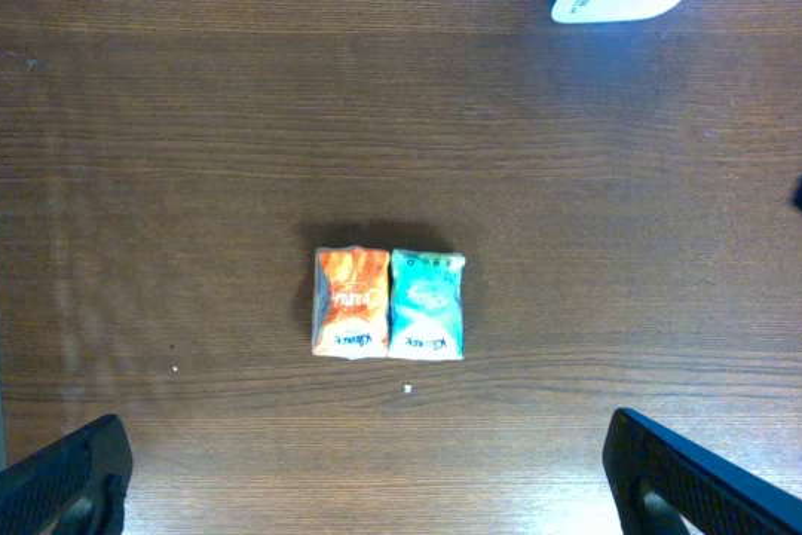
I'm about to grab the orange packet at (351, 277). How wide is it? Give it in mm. 52 mm
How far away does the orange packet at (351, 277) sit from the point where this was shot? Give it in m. 0.327 m
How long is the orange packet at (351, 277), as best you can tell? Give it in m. 0.076 m
